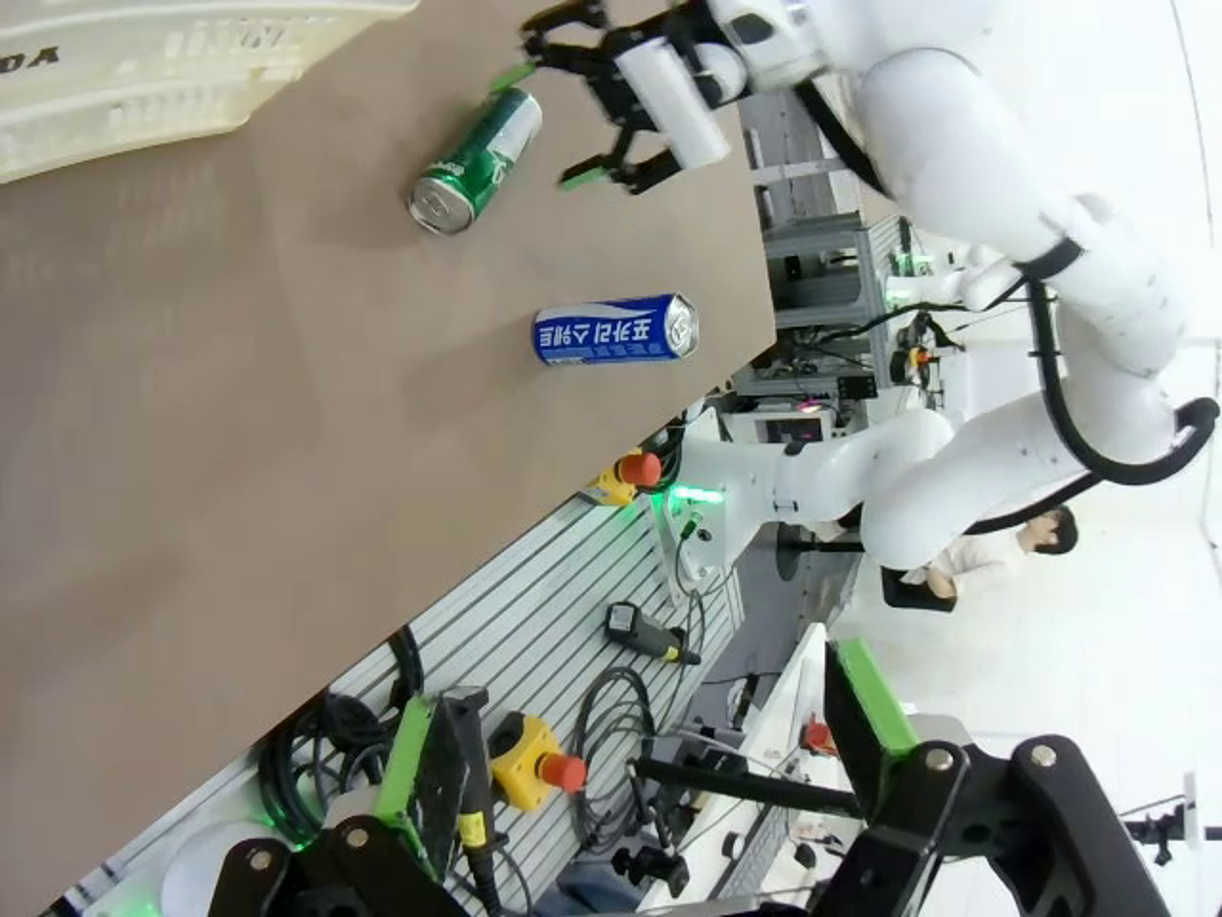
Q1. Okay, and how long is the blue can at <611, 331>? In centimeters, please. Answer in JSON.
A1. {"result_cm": 14.1}

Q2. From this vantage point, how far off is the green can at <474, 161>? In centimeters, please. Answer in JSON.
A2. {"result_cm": 41.5}

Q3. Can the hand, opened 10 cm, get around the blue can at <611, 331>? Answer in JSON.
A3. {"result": true}

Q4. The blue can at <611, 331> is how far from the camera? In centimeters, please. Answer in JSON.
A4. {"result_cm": 53.0}

